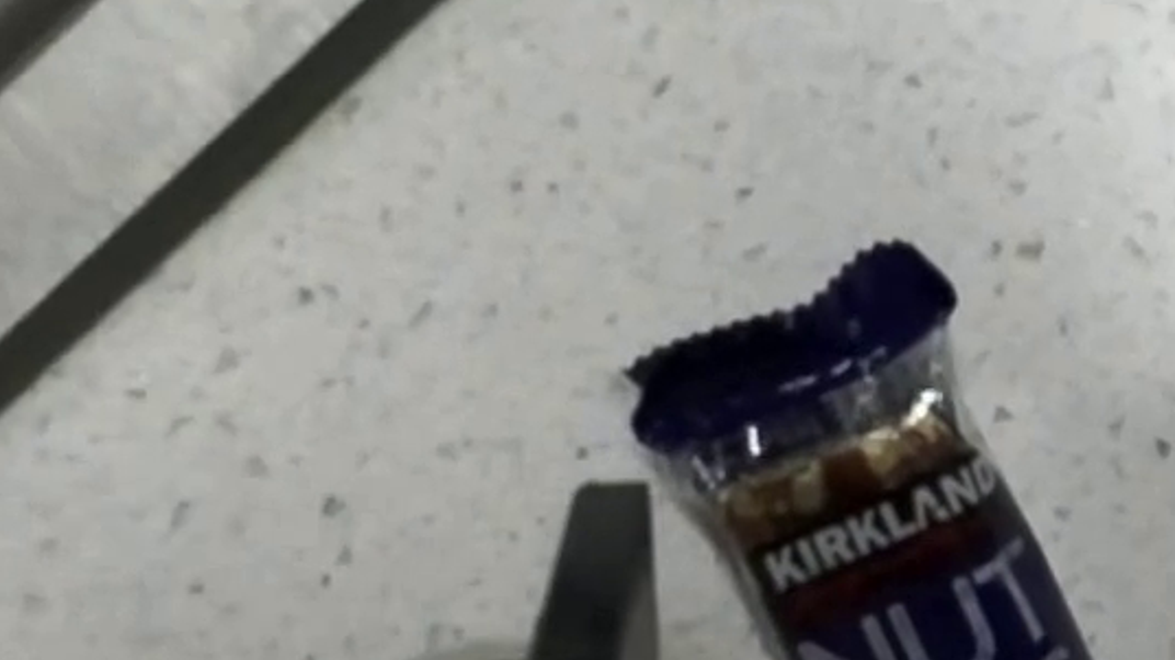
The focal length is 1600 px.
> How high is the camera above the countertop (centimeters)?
20.6 centimeters
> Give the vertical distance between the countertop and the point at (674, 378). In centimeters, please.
1.5 centimeters
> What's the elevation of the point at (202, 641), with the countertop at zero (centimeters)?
0.0 centimeters
